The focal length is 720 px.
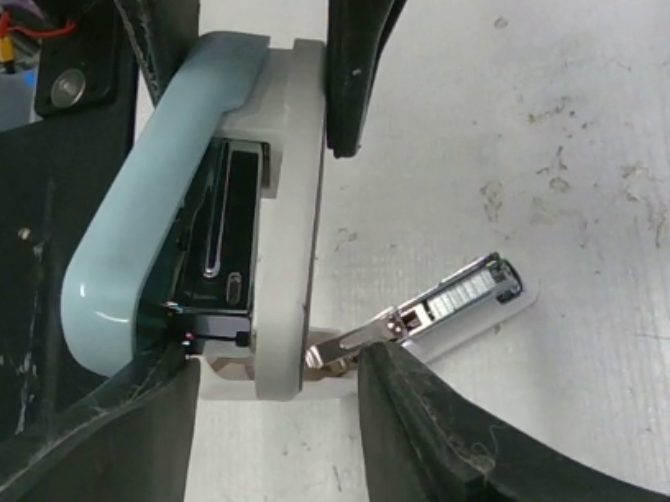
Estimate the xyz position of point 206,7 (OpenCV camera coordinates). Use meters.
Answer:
(-0.088, -0.165, 0.481)

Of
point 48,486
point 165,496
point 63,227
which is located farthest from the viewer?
point 63,227

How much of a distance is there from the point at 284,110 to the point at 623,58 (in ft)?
0.82

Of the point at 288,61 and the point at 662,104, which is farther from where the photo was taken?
the point at 662,104

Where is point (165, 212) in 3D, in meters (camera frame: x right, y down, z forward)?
(-0.034, -0.008, 0.140)

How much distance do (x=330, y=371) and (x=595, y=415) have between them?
0.12 metres

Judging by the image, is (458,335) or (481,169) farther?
(481,169)

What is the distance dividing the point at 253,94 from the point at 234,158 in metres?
0.02

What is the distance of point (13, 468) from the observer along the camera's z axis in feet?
0.26

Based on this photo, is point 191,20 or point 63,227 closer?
point 191,20

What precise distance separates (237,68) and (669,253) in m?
0.23

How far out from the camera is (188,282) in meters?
0.14

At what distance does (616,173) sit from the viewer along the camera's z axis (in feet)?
1.13

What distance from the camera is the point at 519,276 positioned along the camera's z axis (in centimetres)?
34.6

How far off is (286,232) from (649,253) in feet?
0.79

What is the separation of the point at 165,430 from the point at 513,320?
256mm

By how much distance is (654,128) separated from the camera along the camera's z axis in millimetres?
344

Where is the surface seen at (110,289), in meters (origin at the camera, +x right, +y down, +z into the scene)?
(-0.041, 0.007, 0.128)

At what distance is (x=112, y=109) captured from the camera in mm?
483

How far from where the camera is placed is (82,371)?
426 millimetres

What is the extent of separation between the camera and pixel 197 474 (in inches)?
14.87

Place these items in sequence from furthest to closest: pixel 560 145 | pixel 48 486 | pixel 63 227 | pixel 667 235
pixel 63 227 → pixel 560 145 → pixel 667 235 → pixel 48 486

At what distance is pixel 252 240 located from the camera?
0.486 feet
